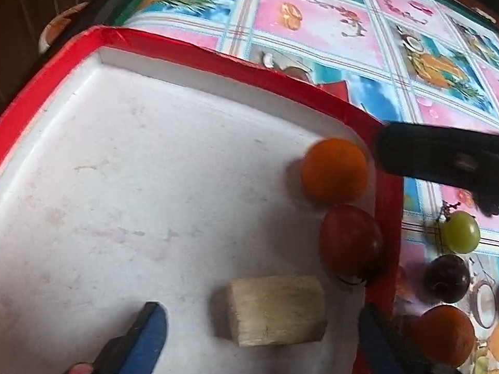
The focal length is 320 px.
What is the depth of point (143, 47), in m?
0.160
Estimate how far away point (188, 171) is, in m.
0.157
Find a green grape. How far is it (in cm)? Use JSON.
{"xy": [461, 232], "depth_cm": 16.5}
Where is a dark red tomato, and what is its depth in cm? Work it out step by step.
Position in the image: (350, 240)
Edges: (318, 245), (382, 243)
Span in the image = √((382 - 318)² + (245 - 243)²) = 64 px
Actual span ≈ 3.0 cm
Distance = focal length · actual span / span in the image = 320 · 3.0 / 64 = 15.0 cm
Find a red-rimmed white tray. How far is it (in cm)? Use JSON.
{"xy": [8, 141], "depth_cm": 11.9}
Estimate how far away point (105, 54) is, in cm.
16.5
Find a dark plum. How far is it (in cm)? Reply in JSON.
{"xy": [448, 276], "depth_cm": 15.1}
